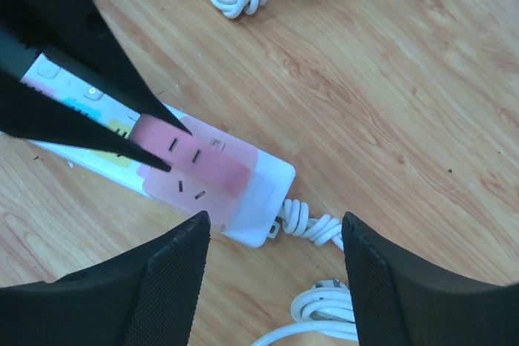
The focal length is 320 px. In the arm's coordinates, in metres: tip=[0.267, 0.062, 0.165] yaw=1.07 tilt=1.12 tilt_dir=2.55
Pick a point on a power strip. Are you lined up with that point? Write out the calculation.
Power strip: pixel (252, 226)
Where the gripper would land if lowered vertically: (255, 234)
Error right in the picture ≈ -0.003 m
Error up in the picture ≈ 0.006 m
Picture right, in the arm's axes = (cos(yaw), sin(yaw)) = (cos(1.07), sin(1.07)) = (0.480, 0.877)
Picture up, in the arm's axes = (-sin(yaw), cos(yaw)) = (-0.877, 0.480)
Move = error right * picture right + error up * picture up = -0.003 * (0.480, 0.877) + 0.006 * (-0.877, 0.480) = (-0.007, 0.000) m
Target = tip + move = (0.267, 0.062) + (-0.007, 0.000) = (0.260, 0.062) m
Length of the move = sqrt((-0.007)^2 + 0.000^2) = 0.007 m
Lined up (within 0.02 m)? 0.007 < 0.02, so yes
